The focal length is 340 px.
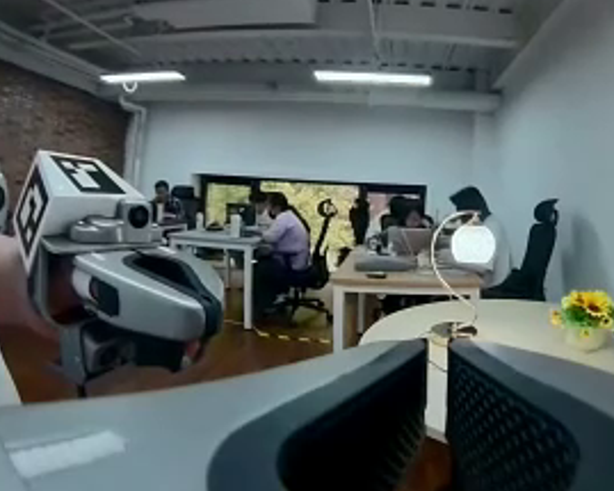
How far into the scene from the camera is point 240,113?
528.0 cm

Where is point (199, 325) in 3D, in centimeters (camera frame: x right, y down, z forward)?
(-5.7, 4.2, 19.4)

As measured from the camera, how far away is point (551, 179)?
2.203 m

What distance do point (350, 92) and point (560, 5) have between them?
3.008 m

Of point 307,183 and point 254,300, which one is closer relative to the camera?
point 254,300

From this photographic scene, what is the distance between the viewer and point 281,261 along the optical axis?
3.294m

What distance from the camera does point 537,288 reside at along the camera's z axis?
1857 mm

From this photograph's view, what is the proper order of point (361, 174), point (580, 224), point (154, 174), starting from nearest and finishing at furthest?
point (580, 224) < point (361, 174) < point (154, 174)

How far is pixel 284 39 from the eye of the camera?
396.2 centimetres

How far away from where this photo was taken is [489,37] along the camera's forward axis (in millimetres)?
2451

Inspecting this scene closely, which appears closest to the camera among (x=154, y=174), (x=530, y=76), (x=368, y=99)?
(x=530, y=76)

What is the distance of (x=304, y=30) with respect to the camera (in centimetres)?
295.6

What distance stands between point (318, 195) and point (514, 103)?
10.339 feet

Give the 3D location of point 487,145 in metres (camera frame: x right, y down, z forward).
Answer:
(2.406, -1.343, 4.065)

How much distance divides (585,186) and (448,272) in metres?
1.086

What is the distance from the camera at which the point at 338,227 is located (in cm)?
526.1

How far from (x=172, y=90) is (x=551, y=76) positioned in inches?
196.57

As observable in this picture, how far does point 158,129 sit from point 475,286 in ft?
18.631

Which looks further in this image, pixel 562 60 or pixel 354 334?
pixel 354 334

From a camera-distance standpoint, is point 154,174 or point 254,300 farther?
point 154,174

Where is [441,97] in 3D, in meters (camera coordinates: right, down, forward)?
(1.650, -1.906, 3.877)

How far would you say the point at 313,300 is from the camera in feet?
12.665

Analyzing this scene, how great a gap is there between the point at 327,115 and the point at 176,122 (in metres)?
2.529
